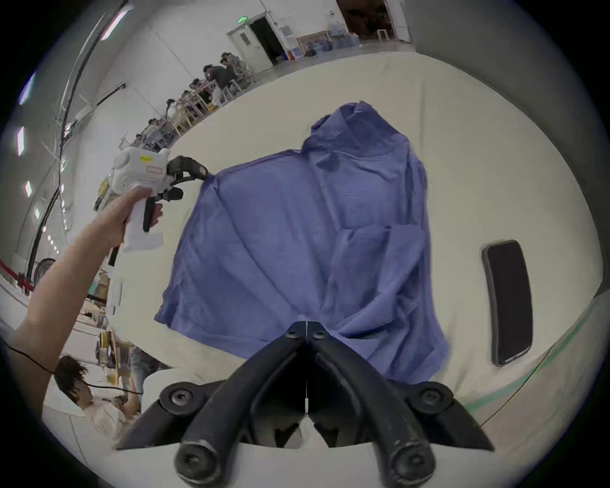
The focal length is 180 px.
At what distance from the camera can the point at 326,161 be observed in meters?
0.295

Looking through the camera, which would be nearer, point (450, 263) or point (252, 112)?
point (450, 263)

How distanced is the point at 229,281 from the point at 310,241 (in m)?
0.148

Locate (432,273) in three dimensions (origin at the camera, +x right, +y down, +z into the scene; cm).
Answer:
(15.4, 3.5, 18.2)

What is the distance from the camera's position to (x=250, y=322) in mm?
242

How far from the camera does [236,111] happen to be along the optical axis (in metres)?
0.717

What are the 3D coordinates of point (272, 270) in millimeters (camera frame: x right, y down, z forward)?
(-48, 39, 260)

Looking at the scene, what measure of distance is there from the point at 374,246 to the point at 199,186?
507 millimetres

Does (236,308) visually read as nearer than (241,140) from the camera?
Yes

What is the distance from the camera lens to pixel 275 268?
259mm

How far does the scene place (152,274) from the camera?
0.399 m

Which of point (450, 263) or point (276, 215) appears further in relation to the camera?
point (276, 215)

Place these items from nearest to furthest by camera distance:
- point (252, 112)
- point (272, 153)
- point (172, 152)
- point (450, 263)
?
point (450, 263) < point (272, 153) < point (252, 112) < point (172, 152)

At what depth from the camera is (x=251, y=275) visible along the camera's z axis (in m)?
0.267

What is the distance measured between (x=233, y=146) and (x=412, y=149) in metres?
0.501

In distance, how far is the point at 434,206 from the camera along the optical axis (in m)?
0.208

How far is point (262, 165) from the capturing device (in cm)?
37.1

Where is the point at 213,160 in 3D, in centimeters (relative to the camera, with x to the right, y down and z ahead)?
(-30.5, -27.7, 51.0)

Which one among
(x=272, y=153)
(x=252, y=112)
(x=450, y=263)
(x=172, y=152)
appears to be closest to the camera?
(x=450, y=263)

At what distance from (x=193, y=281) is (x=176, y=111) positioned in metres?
5.418

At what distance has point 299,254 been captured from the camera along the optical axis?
25.2 cm

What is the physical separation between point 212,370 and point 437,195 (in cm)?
45.1

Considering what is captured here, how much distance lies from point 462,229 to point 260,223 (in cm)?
31.1
